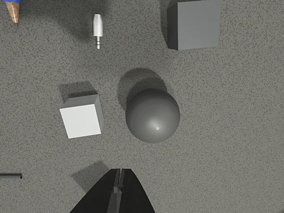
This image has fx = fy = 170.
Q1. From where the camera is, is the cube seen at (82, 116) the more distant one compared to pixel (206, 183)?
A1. No.

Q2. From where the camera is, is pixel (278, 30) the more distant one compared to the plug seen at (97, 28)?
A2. Yes.

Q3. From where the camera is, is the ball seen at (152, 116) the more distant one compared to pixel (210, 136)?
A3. No.

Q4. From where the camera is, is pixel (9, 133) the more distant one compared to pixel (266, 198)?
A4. No.

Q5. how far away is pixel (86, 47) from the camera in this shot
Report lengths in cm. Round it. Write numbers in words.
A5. Twenty-one centimetres.

